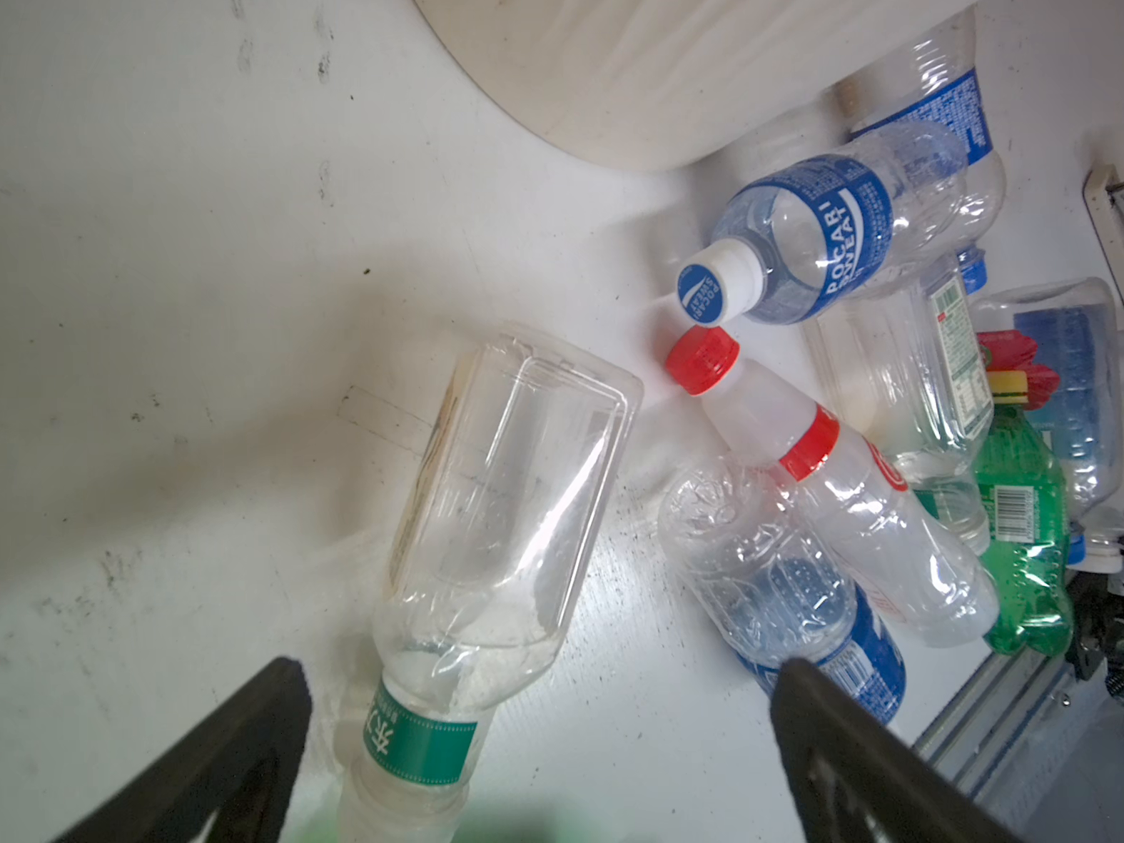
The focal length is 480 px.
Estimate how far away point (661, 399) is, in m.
0.23
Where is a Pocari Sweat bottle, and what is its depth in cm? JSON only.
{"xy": [922, 83], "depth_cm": 24.9}
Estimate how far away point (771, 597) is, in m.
0.19
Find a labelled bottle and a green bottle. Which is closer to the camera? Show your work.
Labelled bottle: at (822, 228), depth: about 19.0 cm
Green bottle: at (1022, 484), depth: about 27.9 cm
Comparison: 19.0 < 27.9
Closer: labelled bottle
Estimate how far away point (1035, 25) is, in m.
0.39
